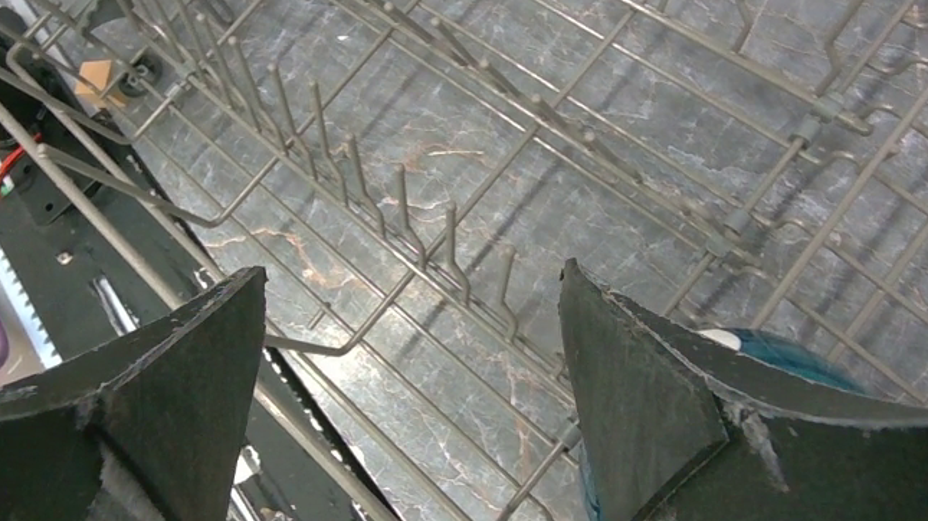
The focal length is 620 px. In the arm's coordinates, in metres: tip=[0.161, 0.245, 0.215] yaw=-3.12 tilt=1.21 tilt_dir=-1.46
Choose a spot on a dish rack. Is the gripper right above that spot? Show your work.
Dish rack: at (665, 71)
Going straight down, the gripper lands at: (506, 352)
Gap right in the image ≈ 0.100 m
Gap up in the image ≈ 0.158 m
Image right, in the arm's axes = (cos(yaw), sin(yaw)) = (cos(-3.12), sin(-3.12)) = (-1.000, -0.022)
Image up, in the arm's axes = (-sin(yaw), cos(yaw)) = (0.022, -1.000)
Move = gap right × image right + gap up × image up = 0.100 × (-1.000, -0.022) + 0.158 × (0.022, -1.000) = (-0.097, -0.160) m
Target = tip + move = (0.161, 0.245) + (-0.097, -0.160) = (0.064, 0.085) m
Distance to move = √((-0.097)² + (-0.160)²) = 0.187 m
Lined up (within 0.02 m)? 0.187 ≥ 0.02, so no
